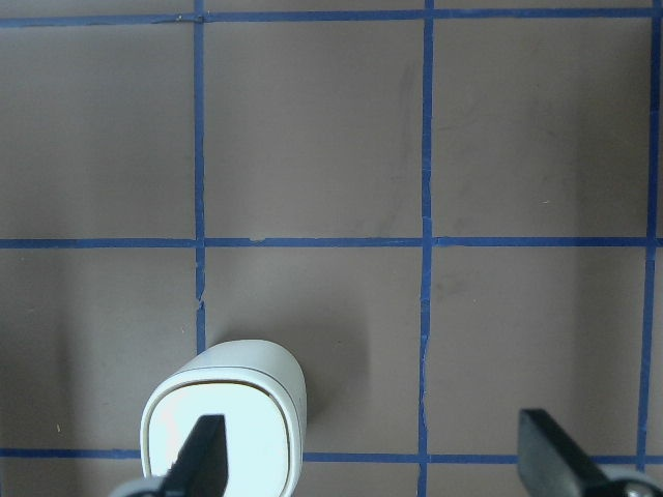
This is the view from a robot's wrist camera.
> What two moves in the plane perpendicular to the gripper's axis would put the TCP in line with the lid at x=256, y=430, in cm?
7.5 cm left, then 11.4 cm down
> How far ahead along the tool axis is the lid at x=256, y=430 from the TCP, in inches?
about 8.6 in
